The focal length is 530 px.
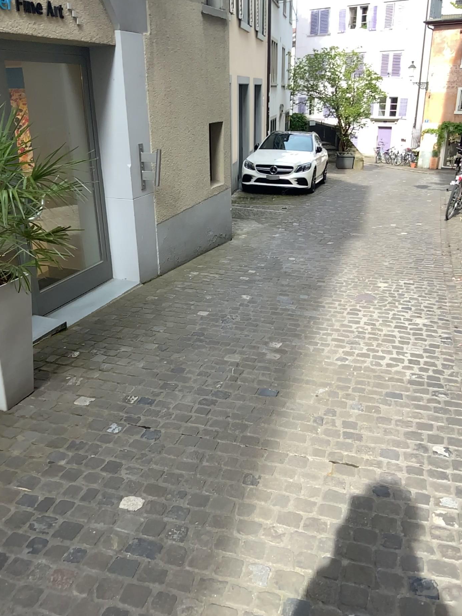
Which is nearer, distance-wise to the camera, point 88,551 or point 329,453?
point 88,551

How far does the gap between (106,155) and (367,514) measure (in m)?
3.61

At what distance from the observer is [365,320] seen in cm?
430

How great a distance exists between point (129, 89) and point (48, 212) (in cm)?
167

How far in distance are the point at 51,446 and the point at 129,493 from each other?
0.55 metres

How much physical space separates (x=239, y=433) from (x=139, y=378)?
0.85 meters

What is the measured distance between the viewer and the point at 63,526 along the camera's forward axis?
2.09 metres

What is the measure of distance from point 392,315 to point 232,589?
303cm

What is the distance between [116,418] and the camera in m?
2.85

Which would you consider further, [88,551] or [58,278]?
[58,278]

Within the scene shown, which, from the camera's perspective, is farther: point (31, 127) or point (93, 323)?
point (31, 127)

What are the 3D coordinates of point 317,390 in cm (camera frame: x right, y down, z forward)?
(51, 49, 319)

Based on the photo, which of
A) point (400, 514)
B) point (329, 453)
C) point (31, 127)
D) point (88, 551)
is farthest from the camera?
point (31, 127)

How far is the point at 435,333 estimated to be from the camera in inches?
160

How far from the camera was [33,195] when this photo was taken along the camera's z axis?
2568 mm

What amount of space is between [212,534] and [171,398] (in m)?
1.09

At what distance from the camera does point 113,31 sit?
13.7ft

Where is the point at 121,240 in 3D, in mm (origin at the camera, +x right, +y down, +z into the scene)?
(-1006, -621, 4889)

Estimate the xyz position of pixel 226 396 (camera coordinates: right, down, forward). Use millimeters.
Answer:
(-23, 509, 3104)

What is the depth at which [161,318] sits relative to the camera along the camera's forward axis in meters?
4.28

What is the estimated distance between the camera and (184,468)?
8.05ft

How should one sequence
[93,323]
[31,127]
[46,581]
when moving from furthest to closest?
[31,127], [93,323], [46,581]

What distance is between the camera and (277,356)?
364 centimetres
